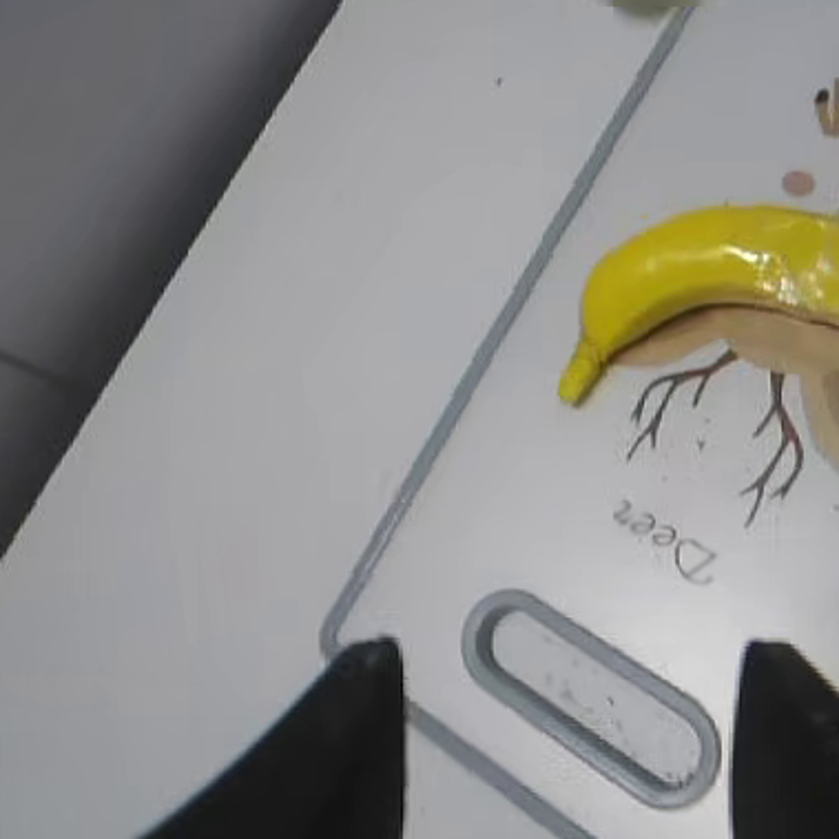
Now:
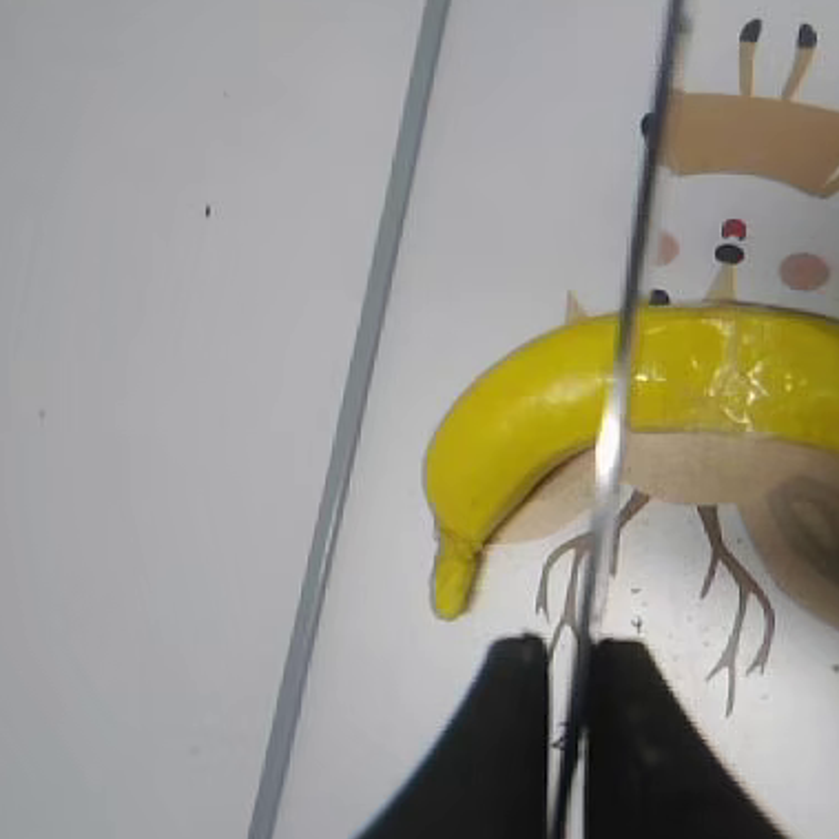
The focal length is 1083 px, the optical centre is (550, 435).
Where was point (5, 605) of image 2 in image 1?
[251, 333]
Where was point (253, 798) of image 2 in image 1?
[380, 509]
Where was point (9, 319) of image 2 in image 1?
[325, 138]
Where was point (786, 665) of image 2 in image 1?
[801, 498]
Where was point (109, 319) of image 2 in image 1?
[394, 152]
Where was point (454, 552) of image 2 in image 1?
[587, 353]
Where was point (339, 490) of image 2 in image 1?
[516, 302]
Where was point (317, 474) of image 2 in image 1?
[504, 290]
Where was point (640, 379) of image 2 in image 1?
[754, 258]
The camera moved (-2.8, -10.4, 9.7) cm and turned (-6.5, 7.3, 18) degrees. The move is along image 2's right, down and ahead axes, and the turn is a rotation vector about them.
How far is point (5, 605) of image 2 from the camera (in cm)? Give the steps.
In image 1: (251, 333)
Lens distortion: small
With the camera's turn undone = (251, 333) rotated by (6.5, -7.3, -18) degrees = (55, 328)
Shift in y = 328 - 605 = -277 px
Pixels from centre = 328 - 435 = -107 px
Depth = (focal length · move down - pixels from centre · move ahead) / shift = (1083 · (-10.4) - (-107) · 9.7) / (-277) = (-11263.2 - (-1037.9)) / (-277) = -10225.3 / (-277) = 36.9 cm
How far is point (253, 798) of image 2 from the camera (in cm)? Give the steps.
In image 1: (380, 509)
Lens distortion: small
With the camera's turn undone = (380, 509) rotated by (6.5, -7.3, -18) degrees = (251, 460)
Shift in y = 460 - 798 = -338 px
Pixels from centre = 460 - 435 = 25 px
Depth = (focal length · move down - pixels from centre · move ahead) / shift = (1083 · (-10.4) - 25 · 9.7) / (-338) = (-11263.2 - 242.5) / (-338) = -11505.7 / (-338) = 34.0 cm
